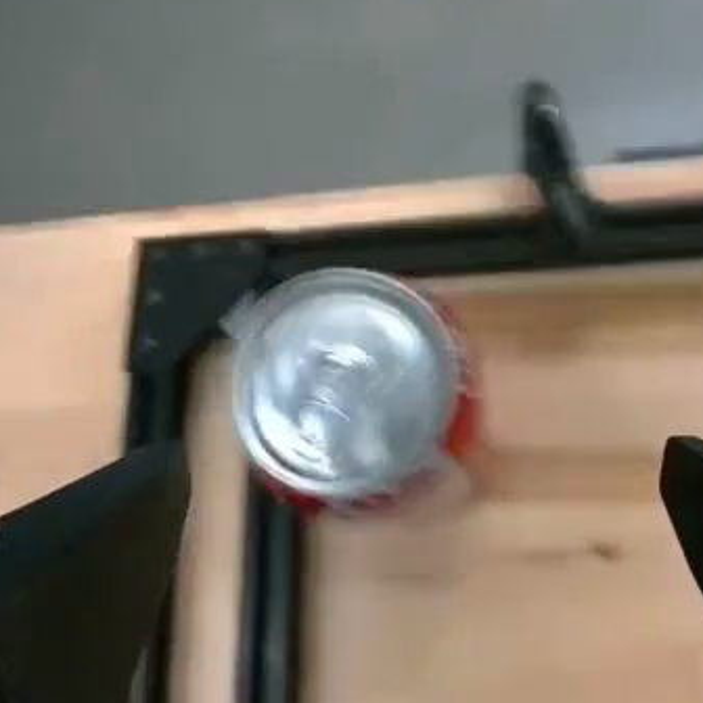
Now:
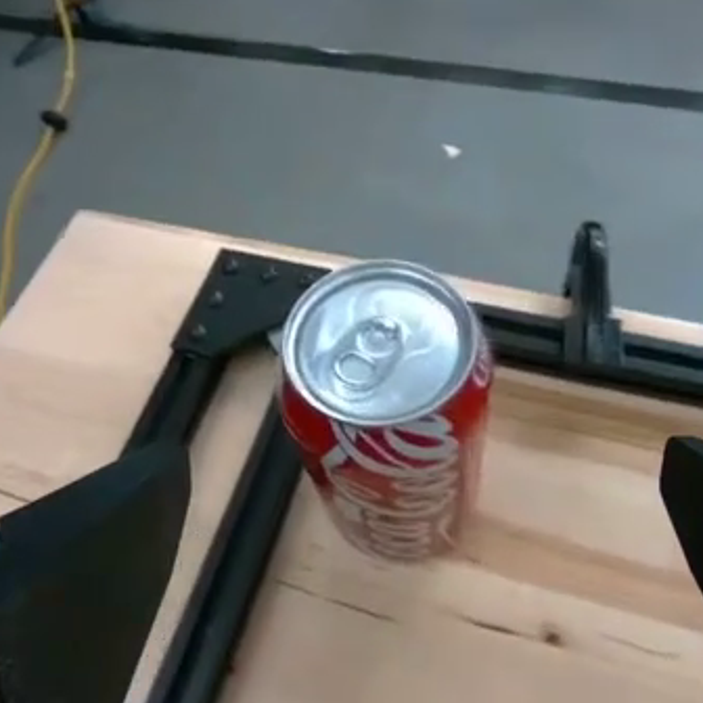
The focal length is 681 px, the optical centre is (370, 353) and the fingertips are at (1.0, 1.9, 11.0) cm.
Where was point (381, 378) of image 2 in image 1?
[354, 426]
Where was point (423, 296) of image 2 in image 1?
[370, 304]
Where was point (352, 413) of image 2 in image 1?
[338, 479]
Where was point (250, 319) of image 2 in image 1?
[195, 314]
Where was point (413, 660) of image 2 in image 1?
[471, 615]
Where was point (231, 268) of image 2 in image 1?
[156, 260]
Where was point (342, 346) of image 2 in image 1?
[299, 397]
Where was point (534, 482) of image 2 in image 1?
[551, 394]
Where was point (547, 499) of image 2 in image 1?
[568, 410]
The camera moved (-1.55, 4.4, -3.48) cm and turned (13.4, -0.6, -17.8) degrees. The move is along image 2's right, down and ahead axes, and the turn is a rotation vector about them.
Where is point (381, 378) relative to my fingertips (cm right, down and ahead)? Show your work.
Same point in image 1: (354, 426)
Lens distortion: small
Without the rotation = (354, 426) rotated by (-13.4, 0.6, 17.8) degrees = (312, 584)
Disparity in y = 584 - 378 = 206 px
Pixels from centre = 584 - 353 = 231 px
Depth = (focal length * move down - pixels from centre * move ahead) / disparity = (681 * 4.4 - 231 * (-3.48)) / 206 = (2996.4 - (-803.88)) / 206 = 3800.28 / 206 = 18.4 cm
Right of the camera = (x - centre x) * depth / focal length = (381 - 370) * 18.4 / 681 = 0.3 cm
Down from the camera = (y - centre y) * depth / focal length = (378 - 353) * 18.4 / 681 = 0.7 cm
Offset = (right, down, depth) - fingertips = (0.3, 0.7, 18.4) - (1.0, 1.9, 11.0) = (-0.7, -1.2, 7.4) cm
Between the fingers? no
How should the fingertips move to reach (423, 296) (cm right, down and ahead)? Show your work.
Same point in image 1: (370, 304)
Lens distortion: small
Without the rotation = (370, 304) rotated by (-13.4, 0.6, 17.8) degrees = (367, 465)
Disparity in y = 465 - 296 = 169 px
Pixels from centre = 465 - 353 = 112 px
Depth = (focal length * move down - pixels from centre * move ahead) / disparity = (681 * 4.4 - 112 * (-3.48)) / 169 = (2996.4 - (-389.76)) / 169 = 3386.16 / 169 = 20.0 cm
Right of the camera = (x - centre x) * depth / focal length = (423 - 370) * 20.0 / 681 = 1.6 cm
Down from the camera = (y - centre y) * depth / focal length = (296 - 353) * 20.0 / 681 = -1.7 cm
Offset = (right, down, depth) - fingertips = (1.6, -1.7, 20.0) - (1.0, 1.9, 11.0) = (0.6, -3.6, 9.0) cm
Between the fingers? no
